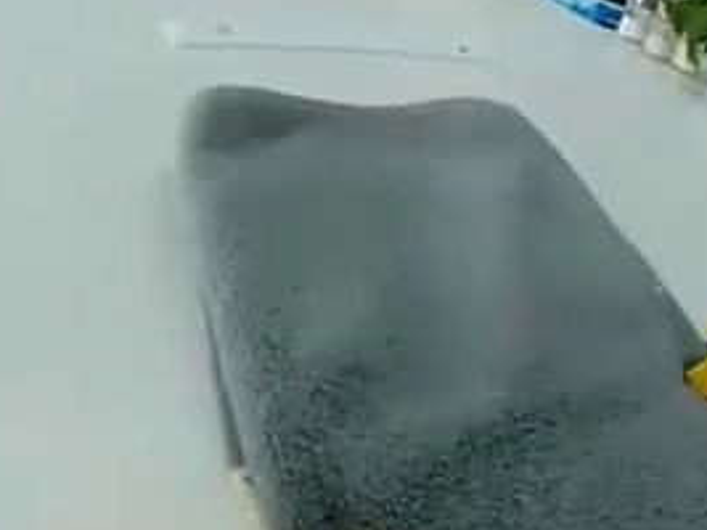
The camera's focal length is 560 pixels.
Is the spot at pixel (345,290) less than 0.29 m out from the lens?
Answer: yes
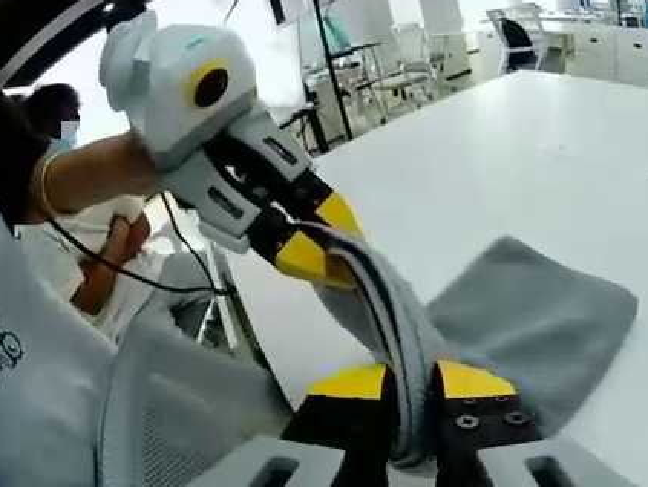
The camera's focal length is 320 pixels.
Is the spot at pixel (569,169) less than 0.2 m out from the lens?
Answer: no
